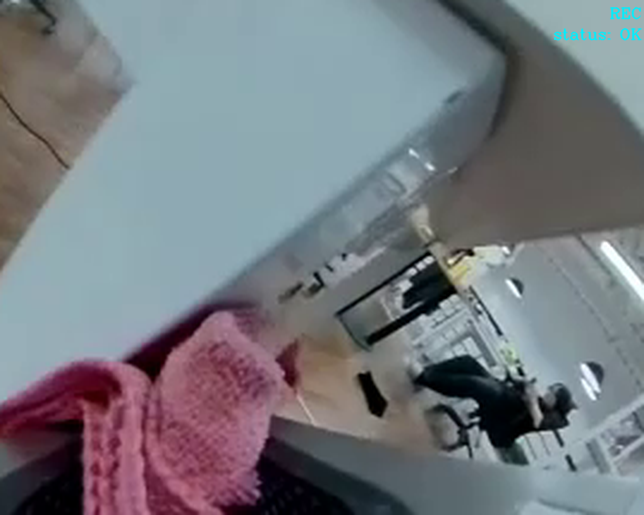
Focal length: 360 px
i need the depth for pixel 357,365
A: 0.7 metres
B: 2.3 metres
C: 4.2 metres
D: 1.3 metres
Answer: B
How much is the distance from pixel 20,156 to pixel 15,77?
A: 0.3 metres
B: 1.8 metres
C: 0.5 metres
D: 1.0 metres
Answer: C
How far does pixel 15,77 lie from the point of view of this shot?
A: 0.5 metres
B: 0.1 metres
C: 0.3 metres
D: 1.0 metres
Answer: D
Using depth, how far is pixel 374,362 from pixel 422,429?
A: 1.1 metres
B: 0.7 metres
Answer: B
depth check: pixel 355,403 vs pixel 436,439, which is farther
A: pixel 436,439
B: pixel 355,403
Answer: A
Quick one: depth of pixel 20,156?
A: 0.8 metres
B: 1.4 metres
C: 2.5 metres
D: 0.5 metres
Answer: A
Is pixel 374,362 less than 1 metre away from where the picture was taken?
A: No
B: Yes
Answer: A
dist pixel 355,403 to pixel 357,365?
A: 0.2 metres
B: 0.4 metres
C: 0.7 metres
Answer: B
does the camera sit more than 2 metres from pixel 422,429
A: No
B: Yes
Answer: B
